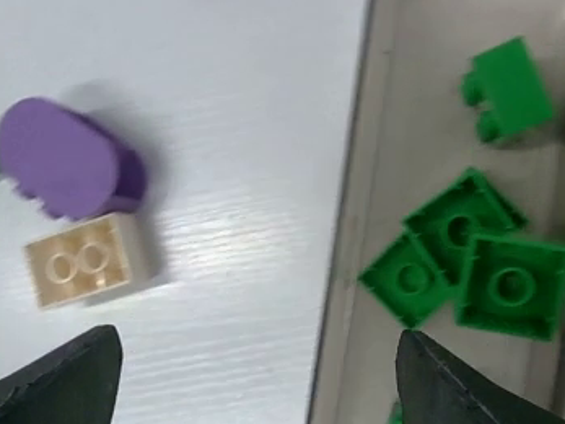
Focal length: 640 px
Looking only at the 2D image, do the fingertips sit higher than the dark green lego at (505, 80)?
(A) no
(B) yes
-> (A) no
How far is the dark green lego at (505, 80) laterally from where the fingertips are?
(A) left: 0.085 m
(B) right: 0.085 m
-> (B) right: 0.085 m
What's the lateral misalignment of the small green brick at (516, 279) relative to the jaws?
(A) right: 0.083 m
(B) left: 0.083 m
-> (A) right: 0.083 m
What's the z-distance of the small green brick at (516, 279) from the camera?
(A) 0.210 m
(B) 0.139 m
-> (A) 0.210 m
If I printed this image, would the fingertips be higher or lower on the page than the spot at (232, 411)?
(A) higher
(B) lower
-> (A) higher
